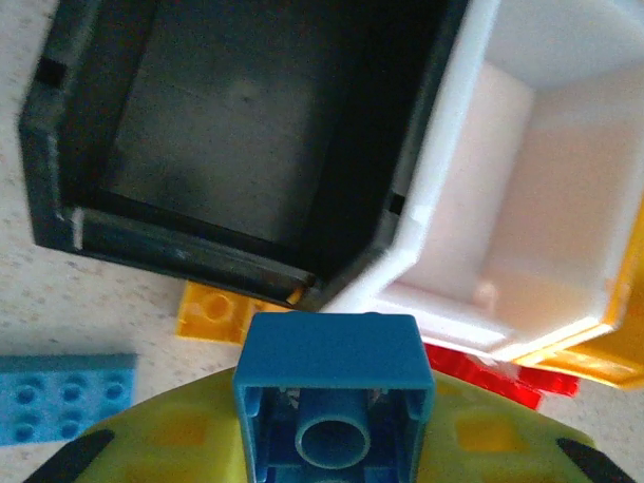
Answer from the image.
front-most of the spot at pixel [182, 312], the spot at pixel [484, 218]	The spot at pixel [182, 312].
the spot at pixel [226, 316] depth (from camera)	7.5 in.
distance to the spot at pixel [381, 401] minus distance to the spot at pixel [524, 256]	-6.6 in.
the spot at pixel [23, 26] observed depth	6.7 in.
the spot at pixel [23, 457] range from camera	7.5 in.
